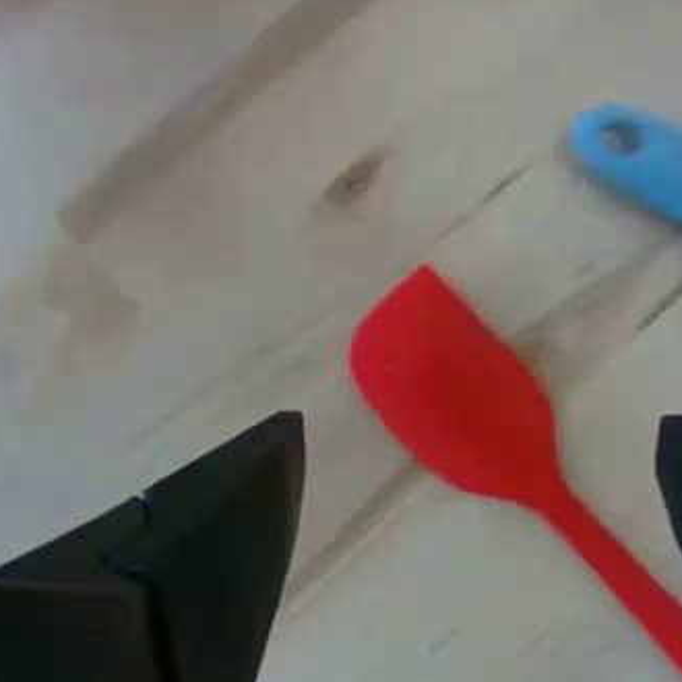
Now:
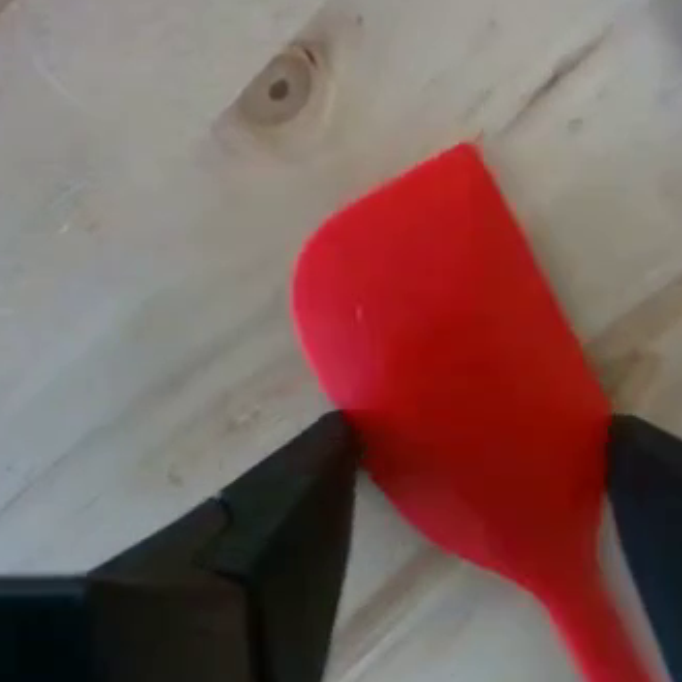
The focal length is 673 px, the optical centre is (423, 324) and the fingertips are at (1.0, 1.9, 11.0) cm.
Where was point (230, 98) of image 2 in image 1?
[324, 185]
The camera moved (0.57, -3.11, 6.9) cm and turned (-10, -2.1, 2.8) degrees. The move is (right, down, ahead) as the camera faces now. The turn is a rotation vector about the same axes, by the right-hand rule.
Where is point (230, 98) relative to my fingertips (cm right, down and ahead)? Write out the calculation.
Match in image 1: (324, 185)
Lens distortion: small
With the camera's turn undone = (324, 185) rotated by (10, 2.1, -2.8) degrees = (335, 62)
Shift in x = 335 - 230 = 105 px
Pixels from centre = 335 - 423 = -88 px
Depth = (focal length · move right - pixels from centre · move ahead) / shift = (673 · 0.57 - (-88) · 6.9) / 105 = (383.61 - (-607.2)) / 105 = 990.81 / 105 = 9.4 cm
Right of the camera = (x - centre x) · depth / focal length = (230 - 423) · 9.4 / 673 = -2.7 cm
Down from the camera = (y - centre y) · depth / focal length = (98 - 324) · 9.4 / 673 = -3.2 cm
Offset = (right, down, depth) - fingertips = (-2.7, -3.2, 9.4) - (1.0, 1.9, 11.0) = (-3.7, -5.1, -1.6) cm
Between the fingers? no
